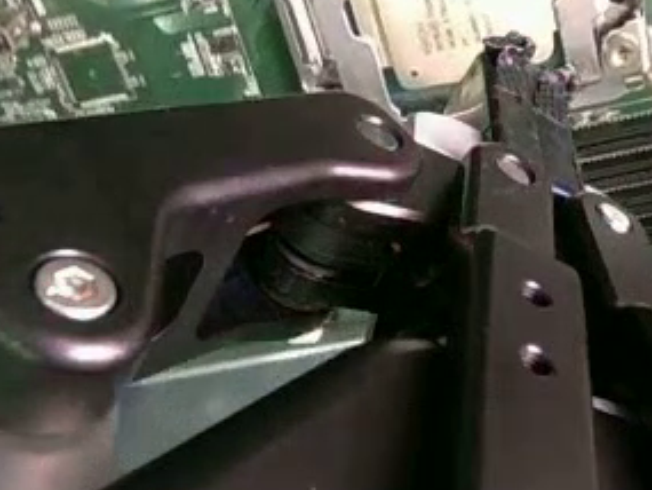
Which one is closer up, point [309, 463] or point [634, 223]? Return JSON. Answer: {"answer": "point [309, 463]"}
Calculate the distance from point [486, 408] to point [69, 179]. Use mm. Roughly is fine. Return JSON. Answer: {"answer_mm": 42}
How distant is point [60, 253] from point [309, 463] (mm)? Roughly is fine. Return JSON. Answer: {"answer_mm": 27}
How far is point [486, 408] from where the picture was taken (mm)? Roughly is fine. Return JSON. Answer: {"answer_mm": 76}
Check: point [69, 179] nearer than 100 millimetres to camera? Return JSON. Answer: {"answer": true}
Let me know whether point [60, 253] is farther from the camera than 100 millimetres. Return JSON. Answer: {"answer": false}
